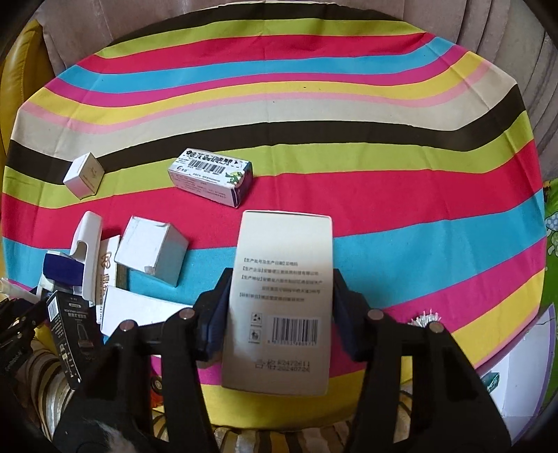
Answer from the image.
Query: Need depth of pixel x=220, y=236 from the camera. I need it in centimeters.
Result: It's roughly 16.6 cm from the lens.
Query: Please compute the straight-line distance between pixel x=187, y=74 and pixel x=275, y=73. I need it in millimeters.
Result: Just about 179 mm.
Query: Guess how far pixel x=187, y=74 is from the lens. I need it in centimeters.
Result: Looks like 32.5 cm.
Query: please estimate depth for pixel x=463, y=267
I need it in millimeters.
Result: Depth: 145 mm.
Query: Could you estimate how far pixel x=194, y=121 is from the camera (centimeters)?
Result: Estimated at 24.8 cm.
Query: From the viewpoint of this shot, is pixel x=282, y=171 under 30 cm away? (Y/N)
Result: Y
